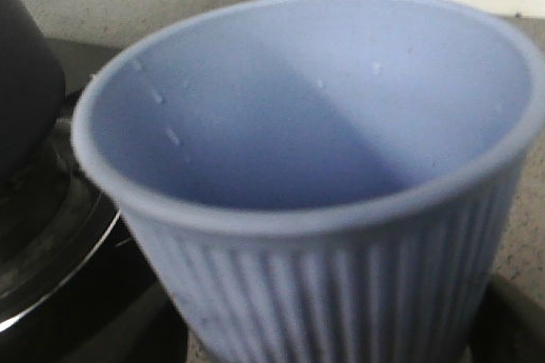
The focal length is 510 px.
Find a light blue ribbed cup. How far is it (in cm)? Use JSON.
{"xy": [307, 156], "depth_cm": 13.9}
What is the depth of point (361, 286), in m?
0.070
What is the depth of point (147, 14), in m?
0.459
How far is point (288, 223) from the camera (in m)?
0.063
